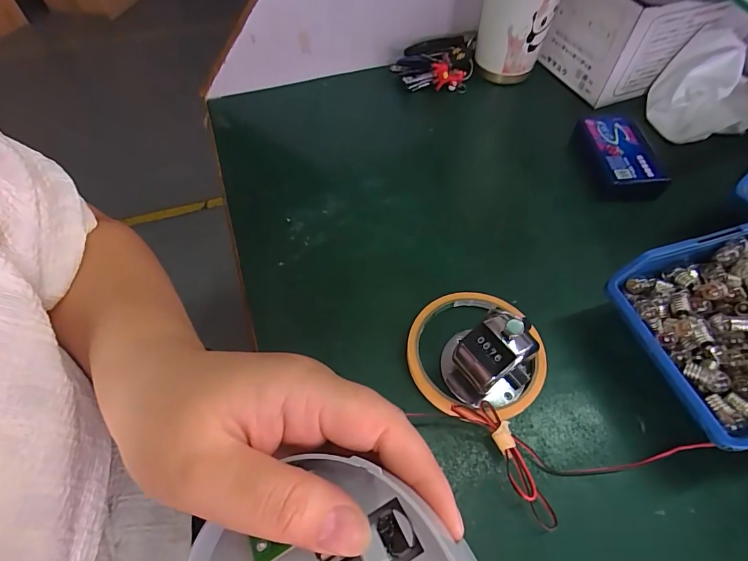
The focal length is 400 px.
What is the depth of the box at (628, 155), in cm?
36.0
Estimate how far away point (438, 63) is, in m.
0.42
